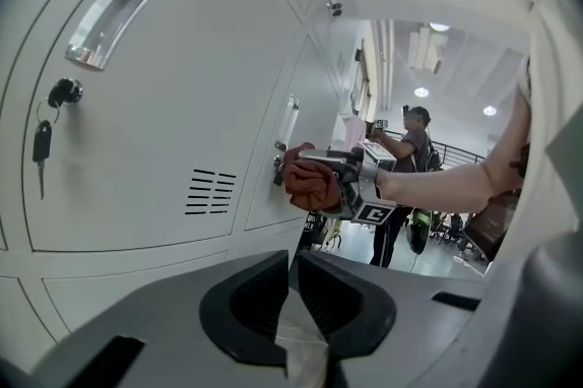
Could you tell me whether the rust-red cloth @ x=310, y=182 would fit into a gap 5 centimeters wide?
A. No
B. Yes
A.
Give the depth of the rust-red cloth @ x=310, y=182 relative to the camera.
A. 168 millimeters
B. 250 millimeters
B.
